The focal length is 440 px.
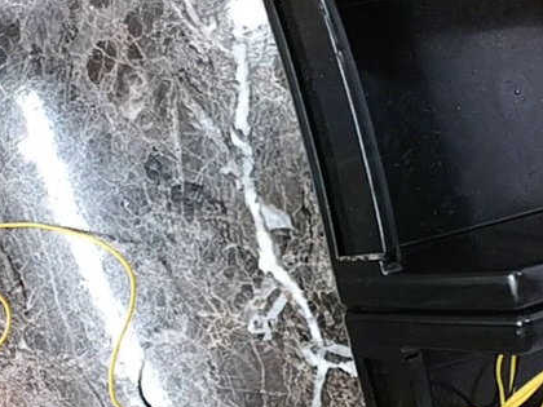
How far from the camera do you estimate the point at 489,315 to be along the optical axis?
91mm

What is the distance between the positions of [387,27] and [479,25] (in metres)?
0.039

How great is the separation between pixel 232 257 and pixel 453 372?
0.100 m

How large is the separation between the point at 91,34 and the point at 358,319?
16.5cm

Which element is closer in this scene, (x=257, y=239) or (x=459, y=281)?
(x=459, y=281)

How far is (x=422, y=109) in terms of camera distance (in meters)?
0.161

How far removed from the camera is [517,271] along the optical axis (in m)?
0.085

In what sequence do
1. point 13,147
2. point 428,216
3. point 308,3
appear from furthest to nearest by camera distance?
point 13,147 > point 428,216 > point 308,3

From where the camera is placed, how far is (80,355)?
0.181 meters

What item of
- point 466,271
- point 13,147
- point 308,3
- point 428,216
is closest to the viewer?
point 466,271

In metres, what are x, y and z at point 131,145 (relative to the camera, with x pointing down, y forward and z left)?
(-0.025, 0.178, 0.058)

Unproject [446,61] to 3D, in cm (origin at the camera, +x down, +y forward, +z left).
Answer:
(-5.8, 16.0, -6.8)

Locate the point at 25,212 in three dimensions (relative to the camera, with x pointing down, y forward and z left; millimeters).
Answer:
(2, 185, 114)

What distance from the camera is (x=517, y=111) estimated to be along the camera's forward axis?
6.17 inches

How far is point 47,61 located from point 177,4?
67 millimetres

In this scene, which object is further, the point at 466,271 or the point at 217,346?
the point at 217,346

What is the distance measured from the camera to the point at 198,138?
17.4 cm

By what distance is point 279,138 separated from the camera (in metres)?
0.171

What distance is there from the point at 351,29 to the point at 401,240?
85mm

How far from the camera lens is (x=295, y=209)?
17.0cm

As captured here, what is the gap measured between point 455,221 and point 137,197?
127mm

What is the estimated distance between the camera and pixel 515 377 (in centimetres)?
15.3

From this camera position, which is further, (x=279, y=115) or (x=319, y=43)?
(x=279, y=115)
